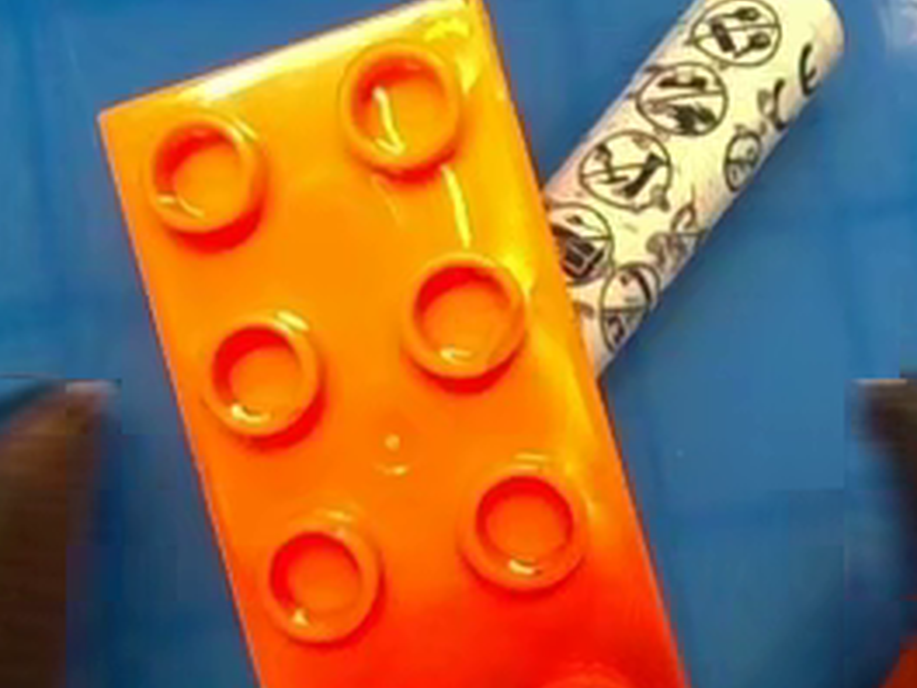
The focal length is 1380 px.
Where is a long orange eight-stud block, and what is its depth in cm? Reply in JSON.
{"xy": [401, 439], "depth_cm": 10.2}
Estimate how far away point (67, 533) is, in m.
0.091
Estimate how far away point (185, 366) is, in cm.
10.4
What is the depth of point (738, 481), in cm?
13.3
